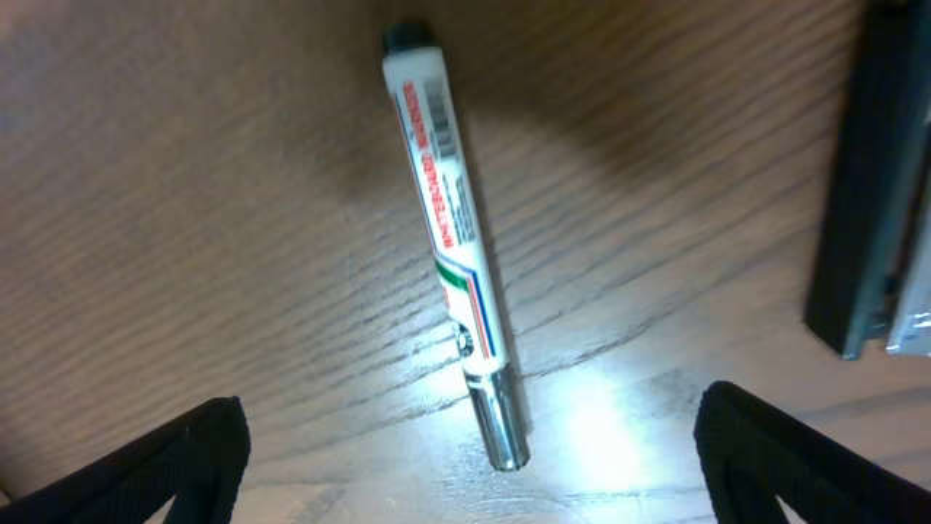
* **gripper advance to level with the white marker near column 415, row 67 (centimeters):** 5.5
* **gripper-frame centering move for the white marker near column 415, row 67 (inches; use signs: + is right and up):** (-0.5, 2.6)
